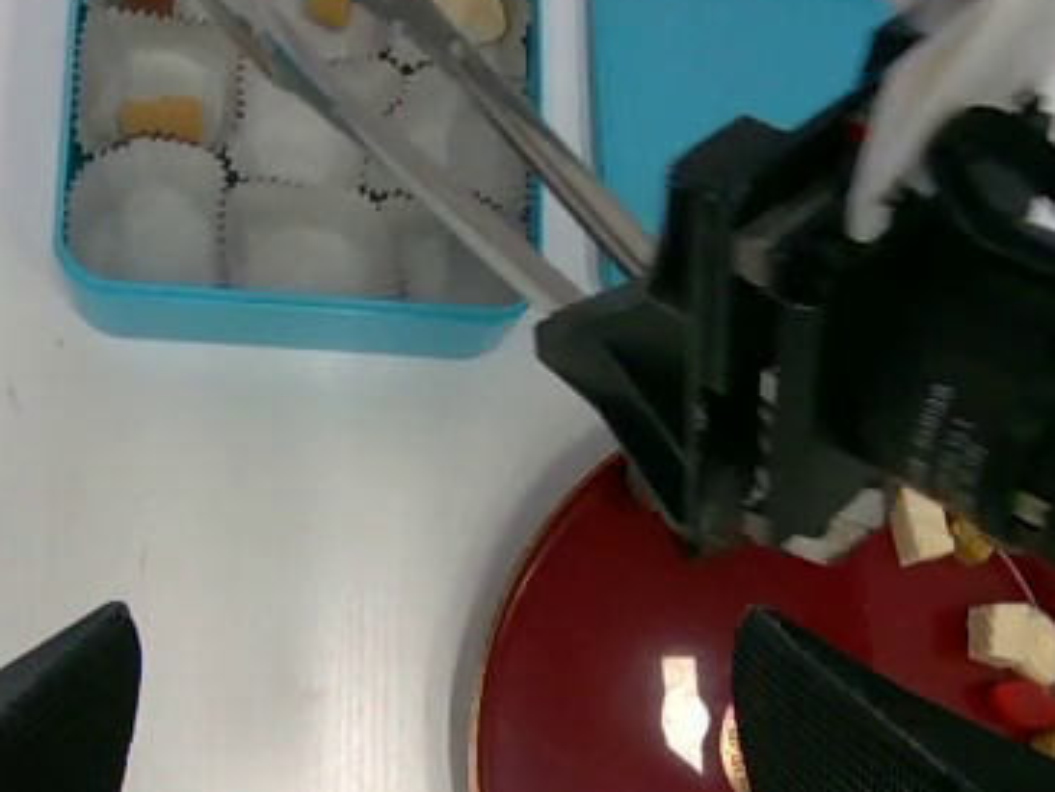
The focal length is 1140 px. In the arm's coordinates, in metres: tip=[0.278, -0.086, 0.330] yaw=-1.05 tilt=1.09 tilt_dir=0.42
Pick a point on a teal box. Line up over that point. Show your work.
Teal box: at (125, 307)
Going straight down, the gripper lands at: (282, 694)
Error right in the image ≈ -0.066 m
Error up in the image ≈ 0.142 m
Image right, in the arm's axes = (cos(yaw), sin(yaw)) = (cos(-1.05), sin(-1.05)) = (0.498, -0.867)
Image up, in the arm's axes = (-sin(yaw), cos(yaw)) = (0.867, 0.498)
Move = error right × image right + error up × image up = -0.066 × (0.498, -0.867) + 0.142 × (0.867, 0.498) = (0.090, 0.128) m
New position = tip + move = (0.278, -0.086) + (0.090, 0.128) = (0.368, 0.042) m
Length of the move = √(0.090² + 0.128²) = 0.156 m
Lined up already (within 0.02 m)? 0.156 ≥ 0.02, so no
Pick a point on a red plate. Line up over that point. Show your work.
Red plate: at (608, 689)
Going straight down, the gripper lands at: (282, 694)
Error right in the image ≈ 0.135 m
Error up in the image ≈ 0.003 m
Image right, in the arm's axes = (cos(yaw), sin(yaw)) = (cos(-1.05), sin(-1.05)) = (0.498, -0.867)
Image up, in the arm's axes = (-sin(yaw), cos(yaw)) = (0.867, 0.498)
Move = error right × image right + error up × image up = 0.135 × (0.498, -0.867) + 0.003 × (0.867, 0.498) = (0.070, -0.116) m
New position = tip + move = (0.278, -0.086) + (0.070, -0.116) = (0.348, -0.202) m
Length of the move = √(0.070² + (-0.116)²) = 0.135 m
Lined up already (within 0.02 m)? 0.135 ≥ 0.02, so no
